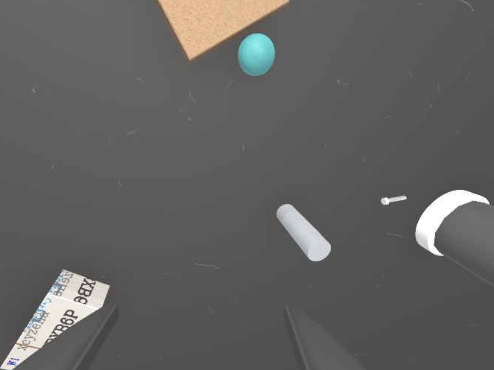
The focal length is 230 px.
- How far must the jaws travel forward to reach the level of the ball located at <256, 54> (inches)? Round it. Return JSON.
- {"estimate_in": 4}
- How much should the hand move in the plane normal to the approach direction to point right at the box located at <57, 313> (inches)? Round it. Return JSON. Positive means right and up.
- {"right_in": -6, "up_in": -3}
- In the wrist cam view, is the ball located at <256, 54> up or down from where the gripper points, and by how much (inches)? Round it. Return JSON. Count up as positive.
- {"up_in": 5}
- Question for the scene: gripper goes 8.2 inches ahead in its facing direction — is the box located at <57, 313> still beyond it? Return JSON.
- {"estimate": false}
- How far must you still advance to be level with the bolt located at <392, 199> (inches)? Round it. Return JSON.
- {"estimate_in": 7}
- How much space is there between your fingertips and the cylinder located at <303, 233> (inches)? Round it. Return JSON.
- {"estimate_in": 5}
- From the end effector's own viewpoint, up or down to point at point <363, 81>? Return JSON.
- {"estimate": "up"}
- What's the horizontal offset of the bolt located at <392, 199> from the tool tip in this view (inches)? Round it. Return JSON. Count right as positive.
- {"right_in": 8}
